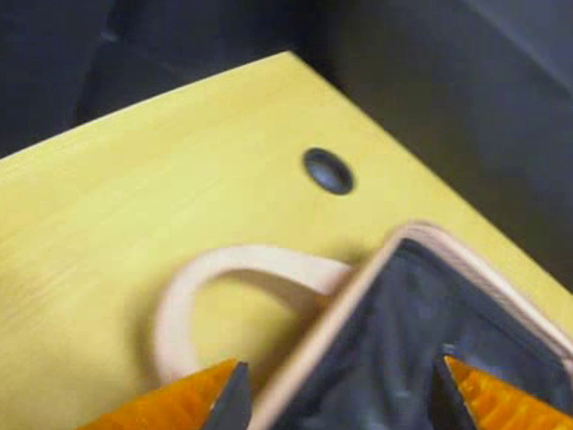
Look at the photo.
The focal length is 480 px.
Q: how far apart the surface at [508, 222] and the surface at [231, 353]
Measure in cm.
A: Around 36.5 cm.
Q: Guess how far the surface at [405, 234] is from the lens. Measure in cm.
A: Around 27.7 cm.
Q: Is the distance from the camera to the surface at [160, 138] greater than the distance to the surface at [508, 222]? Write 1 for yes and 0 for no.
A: 0
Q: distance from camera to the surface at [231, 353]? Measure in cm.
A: Around 22.5 cm.
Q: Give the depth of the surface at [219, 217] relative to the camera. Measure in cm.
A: Around 28.1 cm.
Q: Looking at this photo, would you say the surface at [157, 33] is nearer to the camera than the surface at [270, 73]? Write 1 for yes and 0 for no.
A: 0
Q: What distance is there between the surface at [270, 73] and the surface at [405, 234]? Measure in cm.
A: Around 25.0 cm.
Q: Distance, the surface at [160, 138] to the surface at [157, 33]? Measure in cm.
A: Around 32.8 cm.
